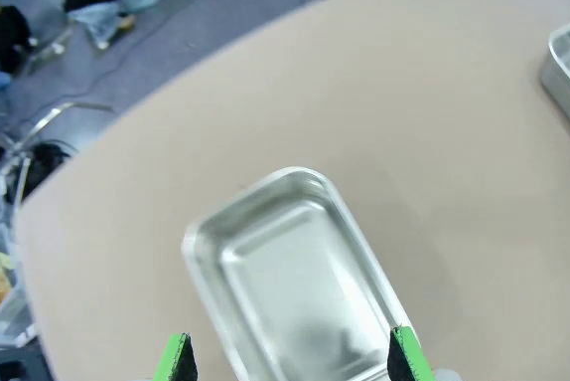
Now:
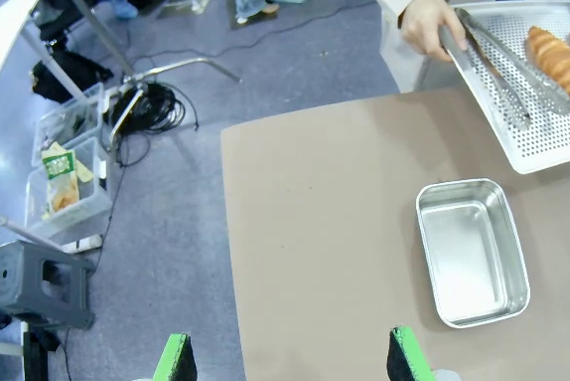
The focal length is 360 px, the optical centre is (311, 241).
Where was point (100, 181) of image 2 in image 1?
[19, 264]
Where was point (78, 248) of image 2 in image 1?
[28, 337]
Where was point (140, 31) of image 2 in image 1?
[17, 94]
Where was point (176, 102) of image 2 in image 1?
[64, 156]
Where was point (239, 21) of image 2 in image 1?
[101, 47]
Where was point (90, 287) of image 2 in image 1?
[53, 371]
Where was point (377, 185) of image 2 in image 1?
[164, 229]
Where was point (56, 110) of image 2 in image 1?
out of view
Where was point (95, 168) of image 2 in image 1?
[12, 253]
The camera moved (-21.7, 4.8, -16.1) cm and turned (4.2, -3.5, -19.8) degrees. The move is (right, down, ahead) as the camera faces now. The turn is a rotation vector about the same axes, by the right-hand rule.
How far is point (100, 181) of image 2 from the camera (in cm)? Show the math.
Match in image 1: (19, 264)
Lens distortion: too large to triangulate
Depth ≈ 155.8 cm
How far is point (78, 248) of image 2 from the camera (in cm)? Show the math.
Match in image 1: (28, 337)
Lens distortion: too large to triangulate
Depth ≈ 154.5 cm
